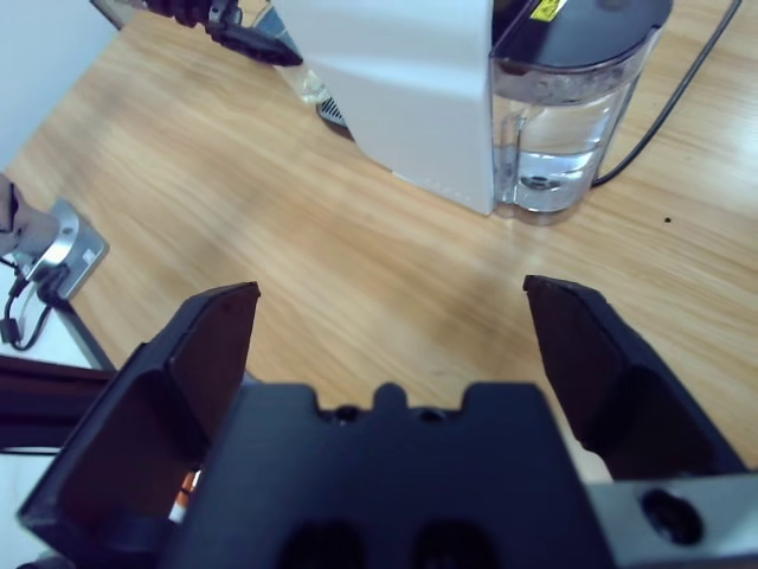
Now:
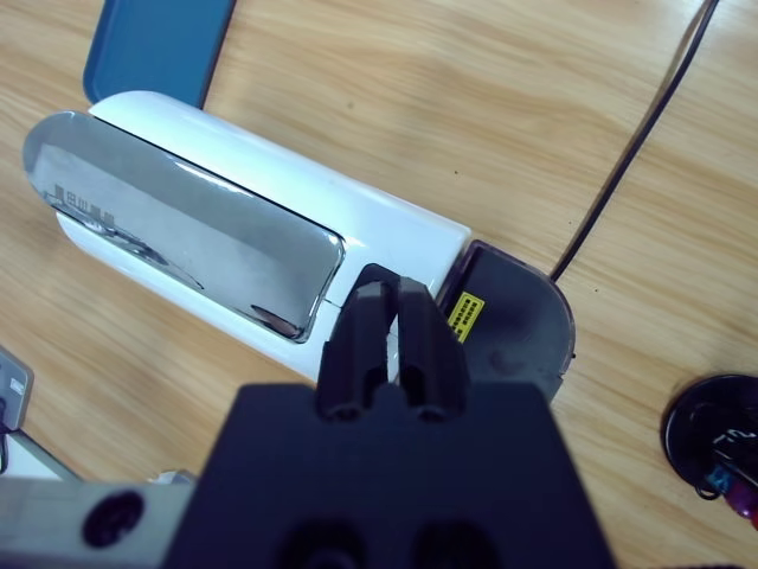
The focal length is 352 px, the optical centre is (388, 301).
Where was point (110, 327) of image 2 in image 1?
[198, 207]
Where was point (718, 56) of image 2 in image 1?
out of view
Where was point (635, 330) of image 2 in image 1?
[737, 194]
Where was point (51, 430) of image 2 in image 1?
[99, 302]
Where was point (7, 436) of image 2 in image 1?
[52, 310]
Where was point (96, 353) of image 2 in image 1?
[176, 230]
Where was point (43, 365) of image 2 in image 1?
[122, 242]
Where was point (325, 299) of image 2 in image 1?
out of view
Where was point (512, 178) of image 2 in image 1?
hidden
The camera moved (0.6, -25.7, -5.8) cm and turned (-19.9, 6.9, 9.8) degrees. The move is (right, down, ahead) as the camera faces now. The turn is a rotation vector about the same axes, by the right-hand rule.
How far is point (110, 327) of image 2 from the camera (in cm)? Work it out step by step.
In image 1: (198, 207)
Lens distortion: small
Without the rotation = (198, 207) rotated by (19.9, -6.9, -9.8) degrees = (71, 91)
Parallax in y = 91 - 327 = -236 px
Pixels from centre = 91 - 301 = -210 px
Depth = (focal length * move down - pixels from centre * move ahead) / parallax = (352 * (-25.7) - (-210) * (-5.8)) / (-236) = (-9046.4 - 1218) / (-236) = -10264.4 / (-236) = 43.5 cm
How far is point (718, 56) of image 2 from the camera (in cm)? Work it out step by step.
In image 1: out of view, so can't triangulate
Depth by eye: about 28.6 cm
